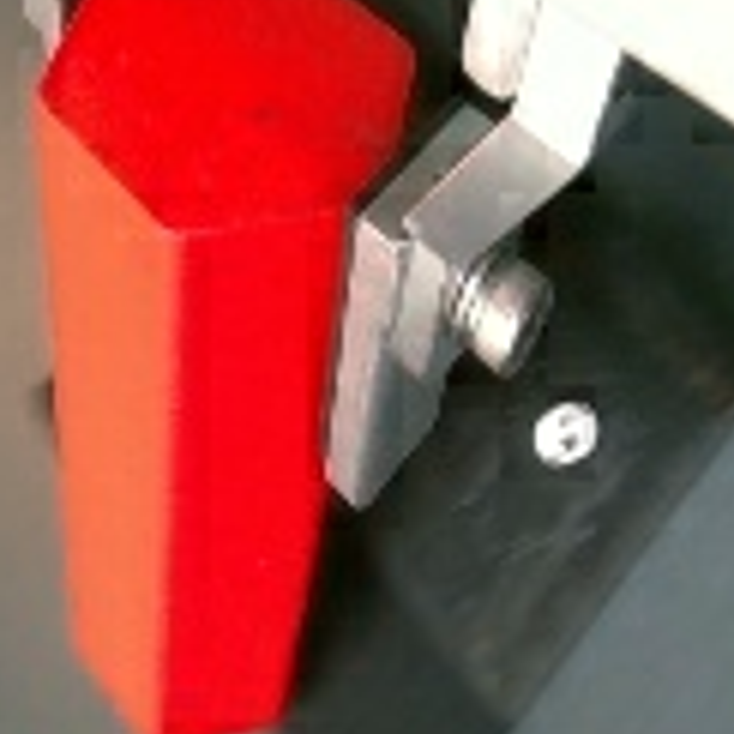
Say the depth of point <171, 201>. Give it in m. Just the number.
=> 0.114
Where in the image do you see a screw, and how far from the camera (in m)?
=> <568, 436>, 0.200 m
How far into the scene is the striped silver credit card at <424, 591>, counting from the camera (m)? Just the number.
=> striped silver credit card not found
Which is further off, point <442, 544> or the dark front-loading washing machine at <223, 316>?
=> no dark front-loading washing machine in view
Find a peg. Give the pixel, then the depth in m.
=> <189, 315>, 0.118 m
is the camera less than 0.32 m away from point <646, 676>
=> yep
